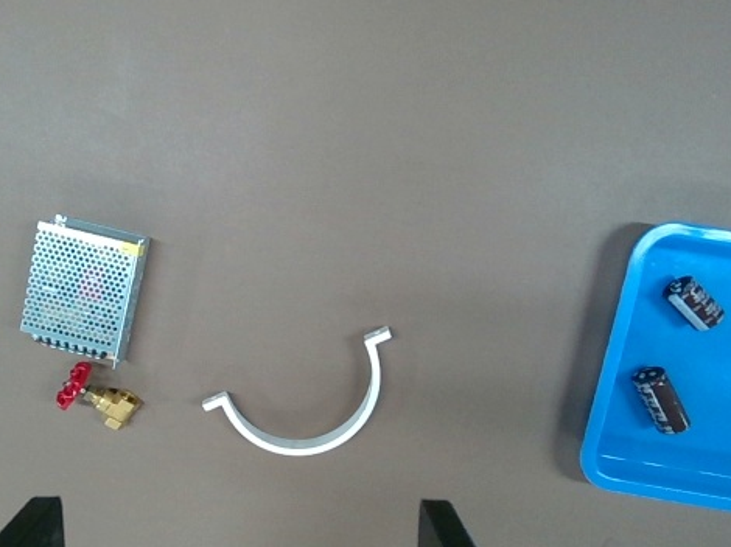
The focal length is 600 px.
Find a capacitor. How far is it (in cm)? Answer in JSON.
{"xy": [694, 302], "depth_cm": 55.7}
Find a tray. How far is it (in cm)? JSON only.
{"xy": [714, 465], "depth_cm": 60.3}
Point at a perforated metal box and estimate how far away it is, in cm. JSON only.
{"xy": [84, 275], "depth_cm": 57.3}
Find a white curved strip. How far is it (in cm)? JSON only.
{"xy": [290, 446], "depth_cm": 60.6}
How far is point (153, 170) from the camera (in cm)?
58.7
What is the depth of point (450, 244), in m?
0.584
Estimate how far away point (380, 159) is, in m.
0.575
